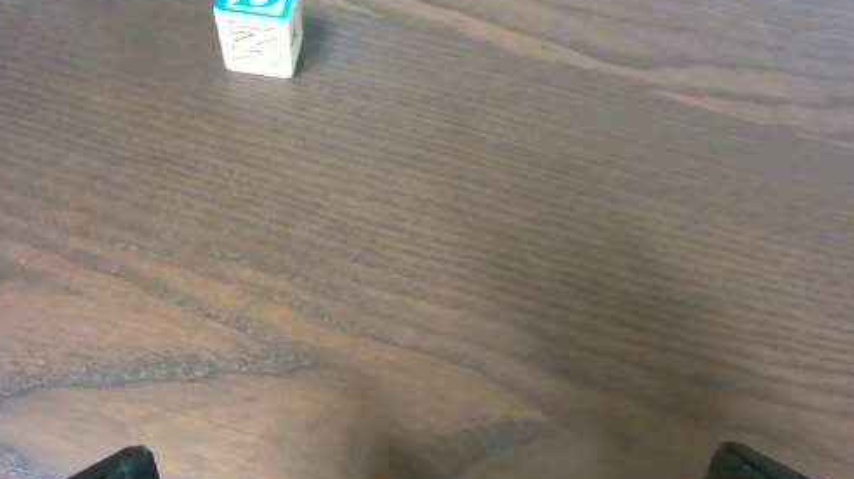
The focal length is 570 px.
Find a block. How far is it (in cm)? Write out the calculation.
Location: (259, 6)
Opposite edges: (217, 26), (301, 26)
Size in the image = 301 - 217 = 84 px
True size ≈ 3.3 cm
Depth = focal length × true size / size in the image = 570 × 3.3 / 84 = 22.4 cm
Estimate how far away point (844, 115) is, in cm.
29.2
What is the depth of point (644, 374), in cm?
20.5
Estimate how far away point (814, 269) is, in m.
0.24
